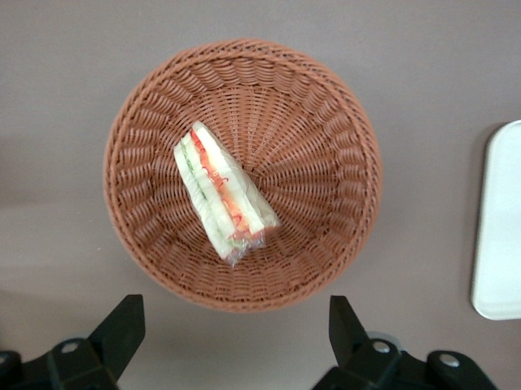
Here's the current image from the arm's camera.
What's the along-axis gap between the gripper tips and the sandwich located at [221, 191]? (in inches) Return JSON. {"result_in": 5.3}
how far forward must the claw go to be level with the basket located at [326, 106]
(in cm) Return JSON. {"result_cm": 18.5}
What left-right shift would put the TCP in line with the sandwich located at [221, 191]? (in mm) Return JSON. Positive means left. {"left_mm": 24}
